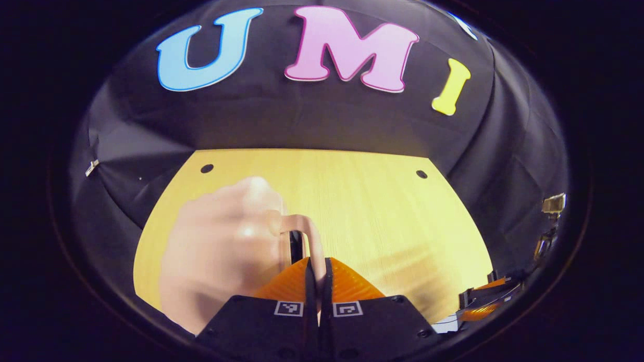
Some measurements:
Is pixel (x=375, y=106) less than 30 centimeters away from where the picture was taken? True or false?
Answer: False.
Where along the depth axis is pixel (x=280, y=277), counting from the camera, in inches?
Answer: Approximately 3.7 inches.
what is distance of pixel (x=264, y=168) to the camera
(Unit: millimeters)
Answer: Approximately 540 millimeters.
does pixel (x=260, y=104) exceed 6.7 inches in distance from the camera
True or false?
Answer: True.
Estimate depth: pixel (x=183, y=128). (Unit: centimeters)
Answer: Approximately 43.2 centimeters.
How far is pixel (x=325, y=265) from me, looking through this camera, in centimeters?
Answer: Approximately 11.4 centimeters.
